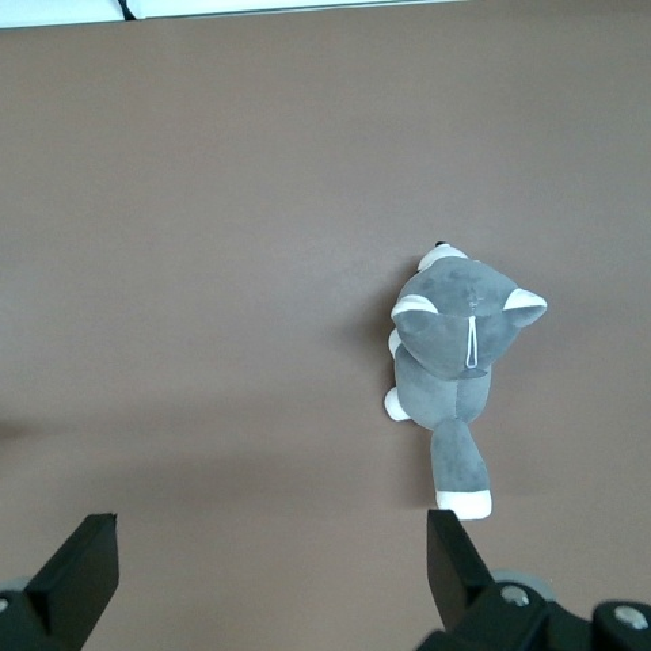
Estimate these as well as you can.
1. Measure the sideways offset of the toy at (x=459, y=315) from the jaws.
Right 149mm.
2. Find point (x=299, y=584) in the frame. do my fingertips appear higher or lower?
Higher.
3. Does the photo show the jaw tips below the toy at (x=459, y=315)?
Yes.
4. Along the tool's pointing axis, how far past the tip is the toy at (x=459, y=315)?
Roughly 308mm.
